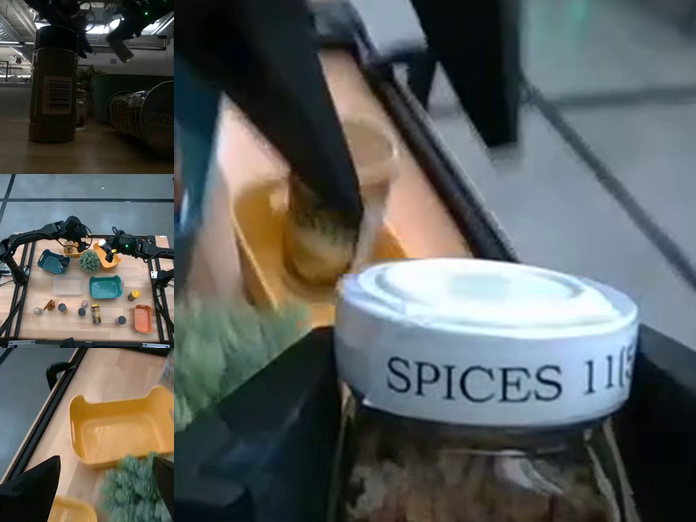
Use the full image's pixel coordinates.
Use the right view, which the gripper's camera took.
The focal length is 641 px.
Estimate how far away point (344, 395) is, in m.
0.094
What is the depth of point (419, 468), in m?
0.080
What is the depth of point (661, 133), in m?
2.348
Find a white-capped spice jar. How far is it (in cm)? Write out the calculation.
Position in the image: (480, 428)
Edge pixels: (344, 431), (612, 431)
Size in the image = 612 − 344 = 268 px
True size ≈ 3.6 cm
Distance = focal length × true size ÷ size in the image = 641 × 3.6 ÷ 268 = 8.6 cm
